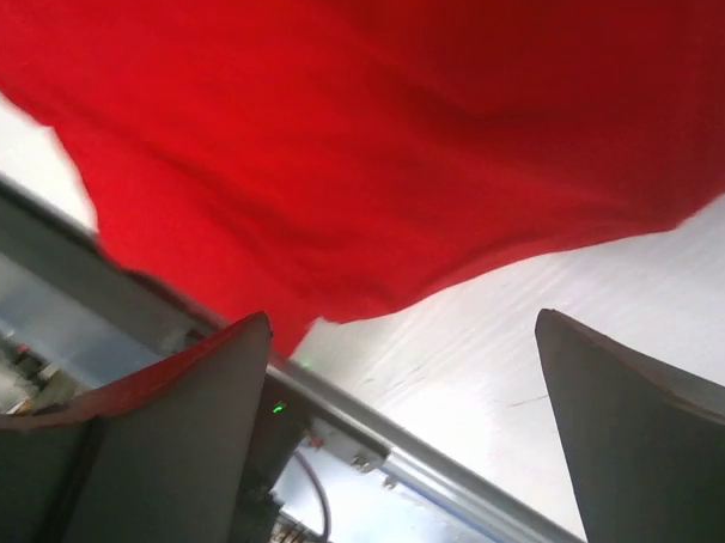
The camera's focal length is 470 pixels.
Q1. Roughly how much farther back than the surface at (676, 325) is the surface at (422, 433)? Measure in centimeters.
A1. 17.1 cm

Q2. Which object, the surface at (303, 249) or the surface at (664, 68), has more distance to the camera?
A2. the surface at (303, 249)

Q3. From the camera, how far is the surface at (278, 406)? Measure in centimeters.
A3. 40.9 cm

Q4. distance from camera to the surface at (367, 86)? Measure in centimeters.
A4. 16.5 cm

Q5. Tell me how far into the scene the surface at (554, 266) sits, measured from the camera. Measure in centimeters.
A5. 18.6 cm

